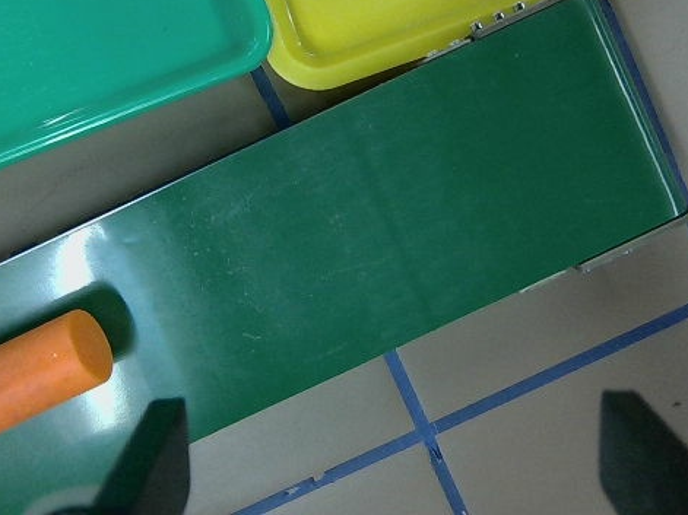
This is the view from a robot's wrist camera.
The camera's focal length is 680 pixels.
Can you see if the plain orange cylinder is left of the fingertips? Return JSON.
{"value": true}

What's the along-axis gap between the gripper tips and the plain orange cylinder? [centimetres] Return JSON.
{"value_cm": 20.7}

